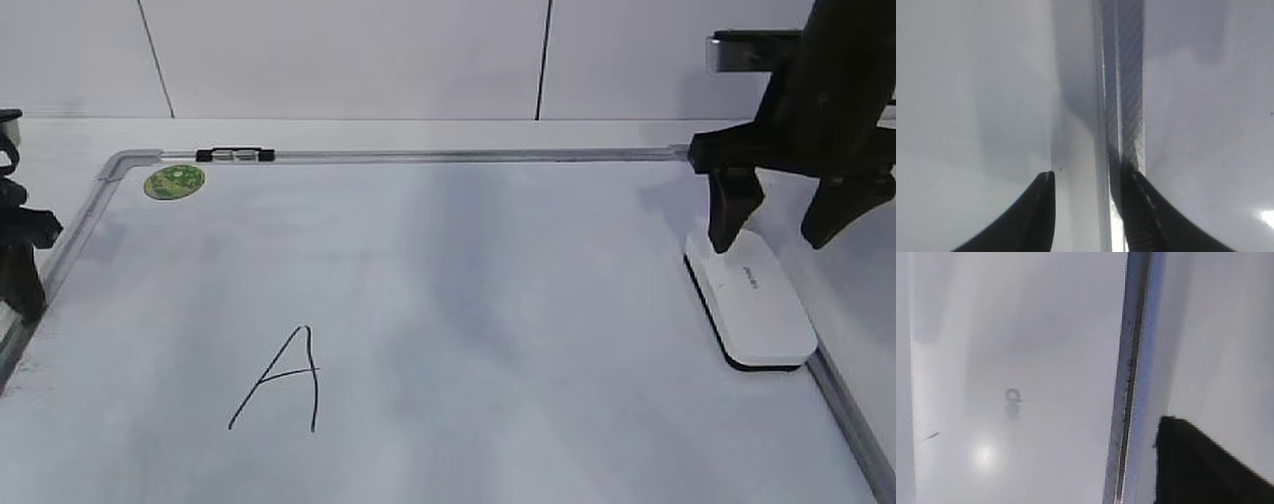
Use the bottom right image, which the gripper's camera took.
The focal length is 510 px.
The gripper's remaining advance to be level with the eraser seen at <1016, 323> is 4.0 centimeters.
